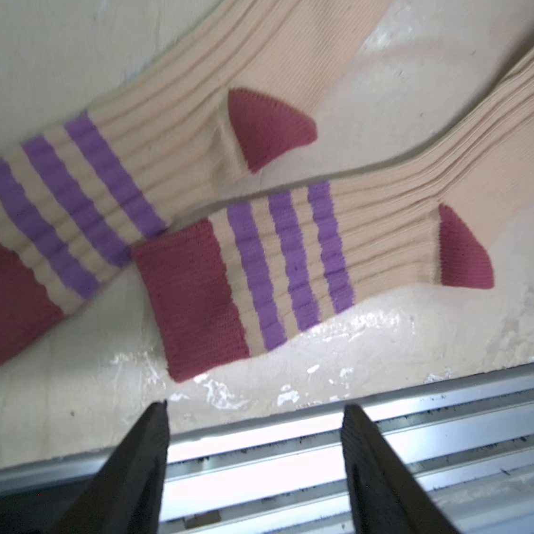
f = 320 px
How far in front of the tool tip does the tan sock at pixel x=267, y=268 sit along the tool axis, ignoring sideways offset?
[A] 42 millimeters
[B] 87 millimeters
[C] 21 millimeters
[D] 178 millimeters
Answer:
B
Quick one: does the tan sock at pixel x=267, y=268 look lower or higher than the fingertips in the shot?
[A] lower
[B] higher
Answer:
B
